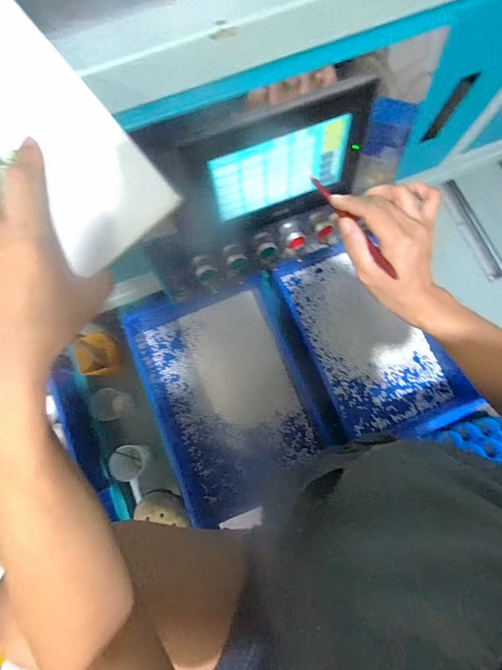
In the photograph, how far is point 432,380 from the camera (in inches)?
28.27

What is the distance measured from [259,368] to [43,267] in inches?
21.34

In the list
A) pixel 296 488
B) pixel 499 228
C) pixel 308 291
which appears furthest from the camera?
pixel 499 228

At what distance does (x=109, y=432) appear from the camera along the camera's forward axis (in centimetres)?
70.3

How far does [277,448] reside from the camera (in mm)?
688

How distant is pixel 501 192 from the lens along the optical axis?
34.24 inches

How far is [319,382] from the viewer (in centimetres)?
71.3

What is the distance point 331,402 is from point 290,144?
1.639 ft

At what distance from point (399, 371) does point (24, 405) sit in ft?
2.26

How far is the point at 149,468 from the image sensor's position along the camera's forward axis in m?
0.74

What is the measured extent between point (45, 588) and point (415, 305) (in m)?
0.37

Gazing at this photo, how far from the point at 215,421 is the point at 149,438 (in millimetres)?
172

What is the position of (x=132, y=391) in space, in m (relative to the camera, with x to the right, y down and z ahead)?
(-0.261, 0.125, 0.762)

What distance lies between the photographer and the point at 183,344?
0.73m

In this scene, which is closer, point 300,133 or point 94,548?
point 94,548

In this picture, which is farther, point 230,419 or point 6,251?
point 230,419

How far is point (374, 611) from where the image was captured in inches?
9.03

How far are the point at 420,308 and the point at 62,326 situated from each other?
315 mm

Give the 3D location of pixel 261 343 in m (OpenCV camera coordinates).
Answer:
(0.023, 0.018, 0.733)

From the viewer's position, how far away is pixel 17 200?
8.47 inches

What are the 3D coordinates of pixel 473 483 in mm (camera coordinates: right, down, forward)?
(164, 110, 256)

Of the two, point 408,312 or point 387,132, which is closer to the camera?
point 408,312

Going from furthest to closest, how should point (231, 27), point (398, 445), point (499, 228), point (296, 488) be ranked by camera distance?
point (499, 228) > point (296, 488) > point (398, 445) > point (231, 27)
